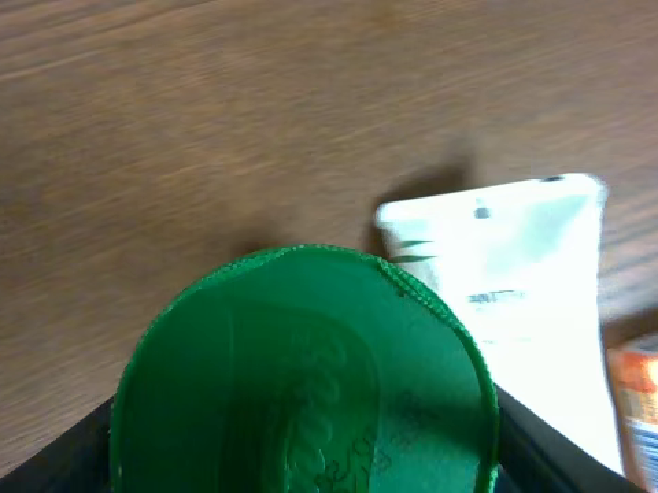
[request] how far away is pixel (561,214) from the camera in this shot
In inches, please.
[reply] 6.3 inches.
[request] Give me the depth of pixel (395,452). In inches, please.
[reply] 2.7 inches.
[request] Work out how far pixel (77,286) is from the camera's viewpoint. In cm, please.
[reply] 16.2 centimetres.
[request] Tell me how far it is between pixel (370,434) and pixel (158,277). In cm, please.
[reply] 12.1 centimetres.
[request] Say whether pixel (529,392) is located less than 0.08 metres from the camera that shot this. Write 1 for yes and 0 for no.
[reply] 0
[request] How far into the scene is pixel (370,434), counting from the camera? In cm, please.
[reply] 7.0 centimetres.
